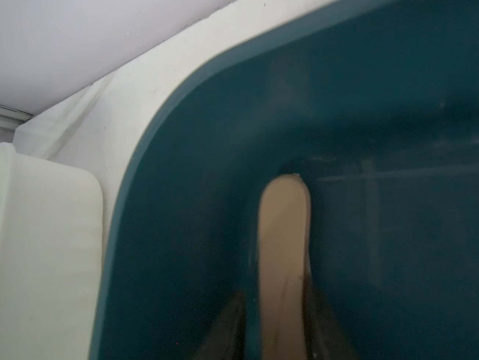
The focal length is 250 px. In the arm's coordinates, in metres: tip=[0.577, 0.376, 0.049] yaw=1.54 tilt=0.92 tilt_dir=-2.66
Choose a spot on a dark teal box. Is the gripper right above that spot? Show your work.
Dark teal box: pixel (168, 173)
Where the gripper would land: (273, 302)
Error right in the picture: about -0.020 m
Error up in the picture: about 0.041 m
Picture right, in the arm's axes = (cos(yaw), sin(yaw)) = (cos(1.54), sin(1.54)) = (0.031, 1.000)
Picture up, in the arm's axes = (-sin(yaw), cos(yaw)) = (-1.000, 0.031)
Move = error right * picture right + error up * picture up = -0.020 * (0.031, 1.000) + 0.041 * (-1.000, 0.031) = (-0.042, -0.019) m
Goal = tip + move = (0.577, 0.376) + (-0.042, -0.019) = (0.535, 0.357) m
Distance to move = sqrt((-0.042)^2 + (-0.019)^2) = 0.046 m
Lined up (within 0.02 m)? 0.046 >= 0.02, so no
